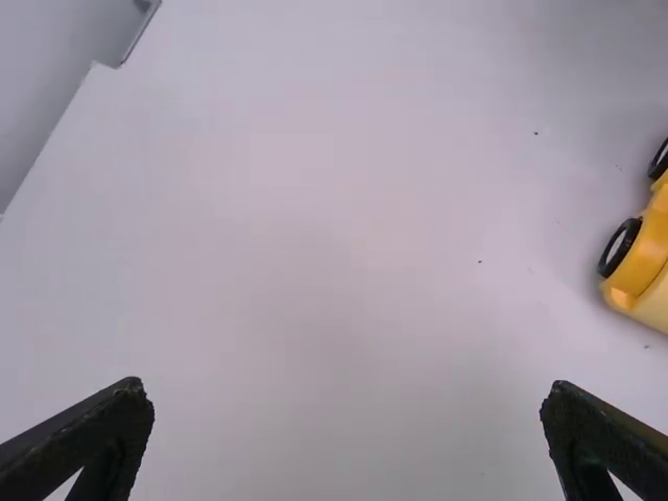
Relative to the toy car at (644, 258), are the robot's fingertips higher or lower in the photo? Lower
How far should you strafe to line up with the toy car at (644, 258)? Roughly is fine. 4 inches right
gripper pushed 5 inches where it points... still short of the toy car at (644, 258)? No
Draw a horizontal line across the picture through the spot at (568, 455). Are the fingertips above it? Yes
